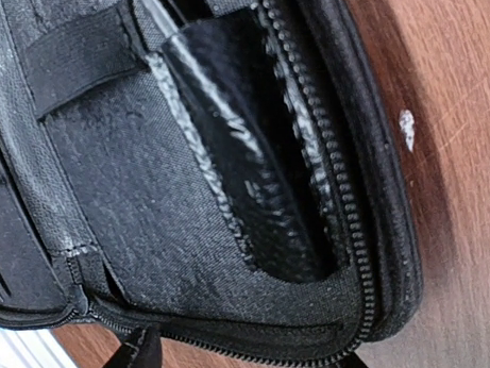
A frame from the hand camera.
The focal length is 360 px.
**Question:** Where do I need to move, side to side and up and down, to be pointing at the black case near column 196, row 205, in cm? Return JSON. Count left and up as positive.
**Answer:** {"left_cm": 0.9, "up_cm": 4.0}

**Question:** Along the approach axis only, how far from the fingertips to the black case, in cm? Return JSON.
**Answer:** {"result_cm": 1.2}

